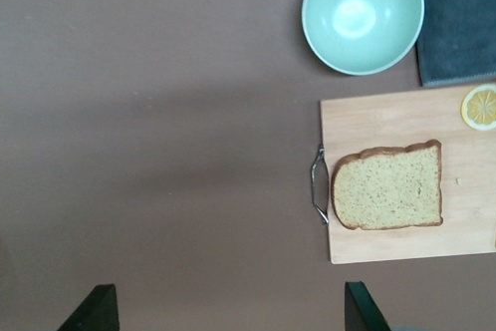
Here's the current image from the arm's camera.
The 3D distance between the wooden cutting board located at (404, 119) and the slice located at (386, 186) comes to 4 in.
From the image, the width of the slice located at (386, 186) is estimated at 6 in.
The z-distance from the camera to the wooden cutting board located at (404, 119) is 19 in.
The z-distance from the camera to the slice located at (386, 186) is 20 in.
